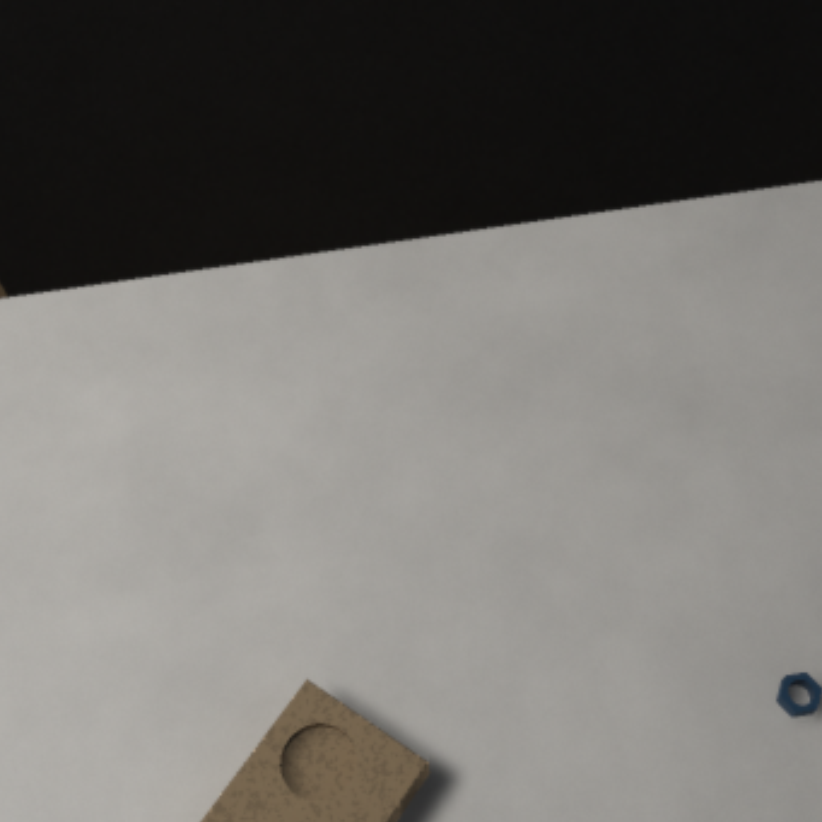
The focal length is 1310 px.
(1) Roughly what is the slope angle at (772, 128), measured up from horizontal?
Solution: about 90 deg
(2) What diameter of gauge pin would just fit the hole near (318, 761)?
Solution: about 2.4cm
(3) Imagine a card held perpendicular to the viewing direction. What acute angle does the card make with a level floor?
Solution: about 27 deg
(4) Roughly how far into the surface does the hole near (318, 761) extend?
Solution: about 0.5cm
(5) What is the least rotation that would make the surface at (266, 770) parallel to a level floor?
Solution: about 1 deg
